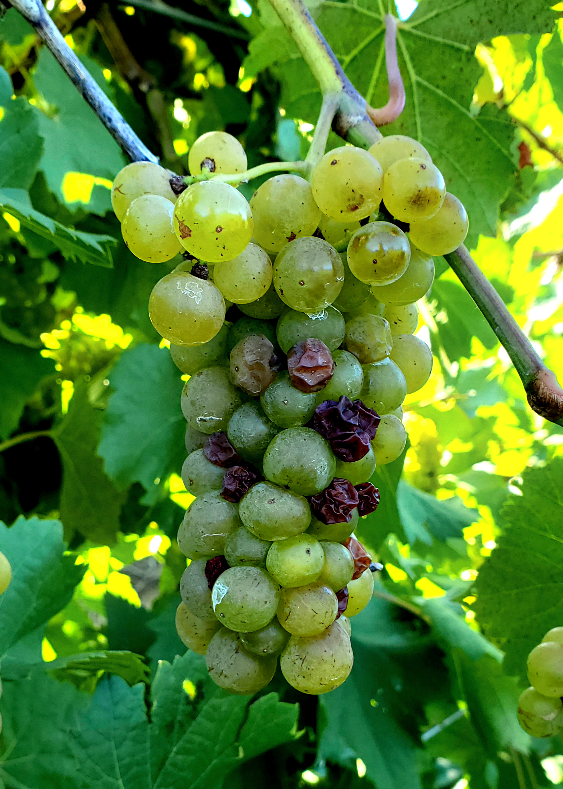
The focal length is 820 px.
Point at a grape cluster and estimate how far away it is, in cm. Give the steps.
Pixel: (286, 384)
Edge pixels: (266, 684), (329, 151)
Size in the image = √((329 − 266)² + (684 − 151)²) = 537 px
Real size ≈ 11.3 cm
Distance = focal length × real size ÷ size in the image = 820 × 11.3 ÷ 537 = 17.3 cm
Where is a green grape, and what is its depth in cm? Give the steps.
Pixel: (212, 221)
Edge pixels: (189, 186), (236, 255)
Size in the image = √((236 − 189)² + (255 − 186)²) = 83 px
Real size ≈ 1.6 cm
Distance = focal length × real size ÷ size in the image = 820 × 1.6 ÷ 83 = 15.8 cm
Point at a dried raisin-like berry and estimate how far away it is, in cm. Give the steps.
Pixel: (347, 427)
Edge pixels: (321, 402), (369, 450)
Size in the image = √((369 − 321)² + (450 − 402)²) = 68 px
Real size ≈ 1.4 cm
Distance = focal length × real size ÷ size in the image = 820 × 1.4 ÷ 68 = 16.9 cm
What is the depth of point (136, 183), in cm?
18.1
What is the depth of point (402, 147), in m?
0.176
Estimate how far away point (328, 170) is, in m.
0.168
